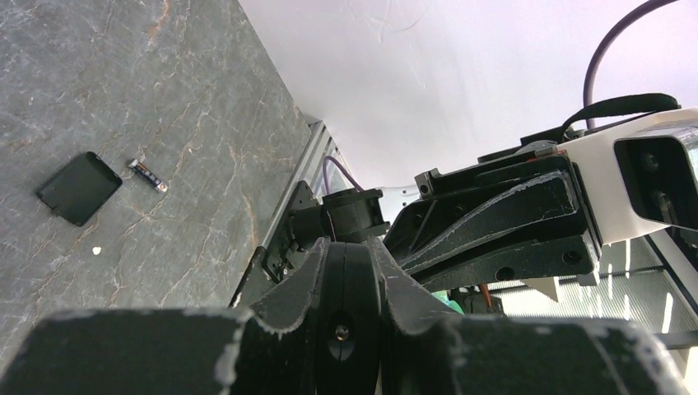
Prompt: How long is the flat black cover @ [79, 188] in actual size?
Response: 5.8 centimeters

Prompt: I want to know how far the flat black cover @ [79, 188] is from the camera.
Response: 28.8 centimeters

